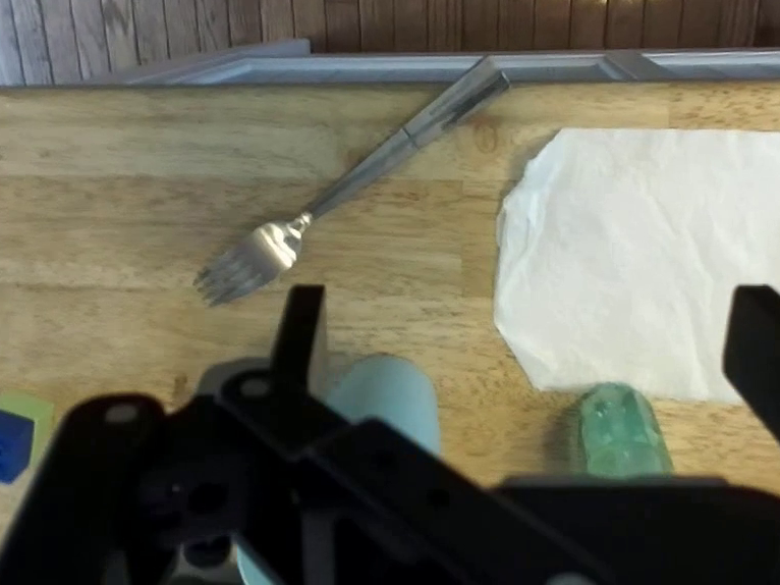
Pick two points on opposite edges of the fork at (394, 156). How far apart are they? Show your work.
Real size ≈ 20.7 cm
Edges: (205, 298), (503, 75)
Apparent size = √((503 - 205)² + (298 - 75)²) = 372 px
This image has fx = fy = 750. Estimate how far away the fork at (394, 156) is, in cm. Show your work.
Depth = focal length · real size / apparent size = 750 · 20.7 / 372 = 41.7 cm
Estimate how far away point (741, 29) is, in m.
1.184
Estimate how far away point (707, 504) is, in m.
0.092
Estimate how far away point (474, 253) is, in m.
0.390
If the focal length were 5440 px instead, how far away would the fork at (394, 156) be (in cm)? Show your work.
Depth = focal length · real size / apparent size = 5440 · 20.7 / 372 = 302.7 cm
